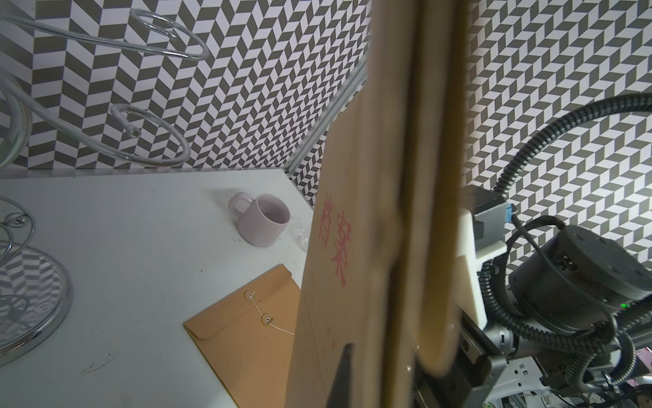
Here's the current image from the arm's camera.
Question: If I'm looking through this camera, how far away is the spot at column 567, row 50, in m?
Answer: In camera coordinates, the spot at column 567, row 50 has a depth of 0.530 m.

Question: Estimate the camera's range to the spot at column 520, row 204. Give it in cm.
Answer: In this image, the depth of the spot at column 520, row 204 is roughly 62.5 cm.

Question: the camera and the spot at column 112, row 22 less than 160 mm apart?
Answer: no

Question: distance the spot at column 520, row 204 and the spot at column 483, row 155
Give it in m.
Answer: Taking depth into account, the spot at column 520, row 204 and the spot at column 483, row 155 are 0.158 m apart.

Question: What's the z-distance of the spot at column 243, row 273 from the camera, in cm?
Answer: From where the picture was taken, the spot at column 243, row 273 is about 49.7 cm away.

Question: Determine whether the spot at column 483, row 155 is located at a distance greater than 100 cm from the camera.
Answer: no

